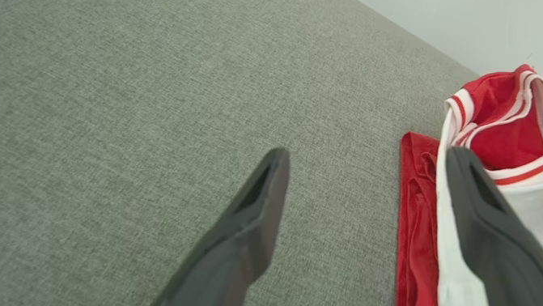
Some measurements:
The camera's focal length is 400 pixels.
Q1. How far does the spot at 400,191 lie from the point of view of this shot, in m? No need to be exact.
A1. 0.22

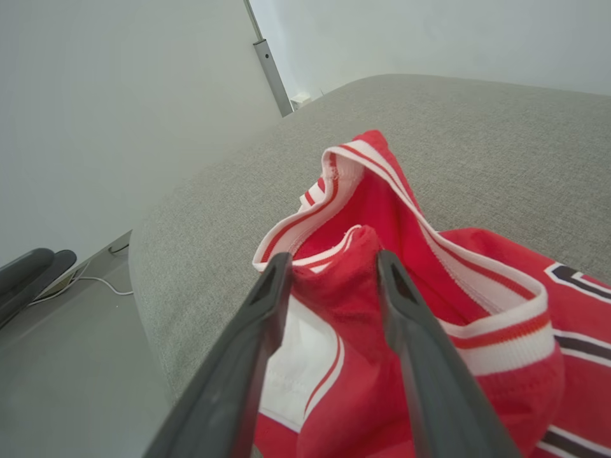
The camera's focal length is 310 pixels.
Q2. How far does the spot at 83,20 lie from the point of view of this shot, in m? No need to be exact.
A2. 0.78

